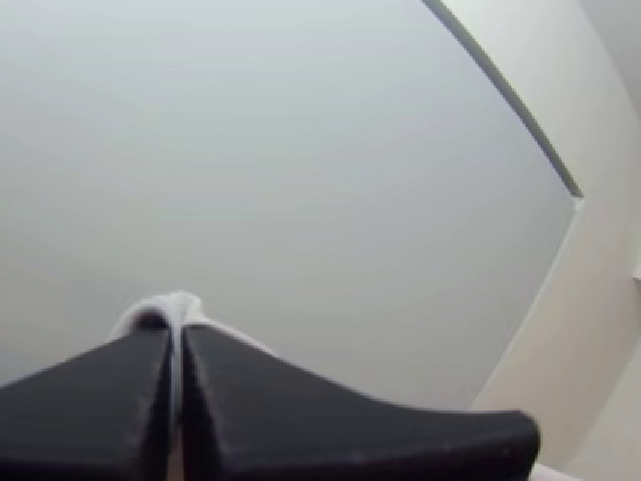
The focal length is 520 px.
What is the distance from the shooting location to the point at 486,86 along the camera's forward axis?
3.637ft

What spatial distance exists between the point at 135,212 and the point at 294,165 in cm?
28.5

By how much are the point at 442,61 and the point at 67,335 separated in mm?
887

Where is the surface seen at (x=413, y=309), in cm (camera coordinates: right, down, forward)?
(20.6, 14.8, 111.7)

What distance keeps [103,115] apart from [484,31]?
825 mm

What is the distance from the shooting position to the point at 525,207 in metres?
1.254

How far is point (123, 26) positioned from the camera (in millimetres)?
702

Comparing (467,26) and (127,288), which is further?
(467,26)

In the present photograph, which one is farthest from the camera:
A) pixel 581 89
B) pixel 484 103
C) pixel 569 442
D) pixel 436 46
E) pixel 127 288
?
pixel 569 442

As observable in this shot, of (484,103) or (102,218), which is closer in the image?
(102,218)

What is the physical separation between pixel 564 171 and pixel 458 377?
60.0 cm

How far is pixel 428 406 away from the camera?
4.022ft

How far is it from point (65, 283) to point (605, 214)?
4.893 ft

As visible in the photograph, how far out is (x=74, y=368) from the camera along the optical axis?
68 mm

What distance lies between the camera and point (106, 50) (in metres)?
0.697

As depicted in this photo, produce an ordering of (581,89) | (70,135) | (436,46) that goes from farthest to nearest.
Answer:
(581,89), (436,46), (70,135)

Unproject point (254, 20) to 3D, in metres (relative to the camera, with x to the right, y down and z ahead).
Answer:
(-0.096, -0.363, 0.807)

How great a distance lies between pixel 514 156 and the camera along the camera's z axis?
3.928 ft

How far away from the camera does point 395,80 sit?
97.4cm

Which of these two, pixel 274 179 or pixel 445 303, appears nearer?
pixel 274 179

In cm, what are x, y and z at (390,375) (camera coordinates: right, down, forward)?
(16.6, 29.6, 113.0)

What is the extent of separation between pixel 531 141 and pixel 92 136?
40.11 inches

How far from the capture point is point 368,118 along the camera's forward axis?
0.957m
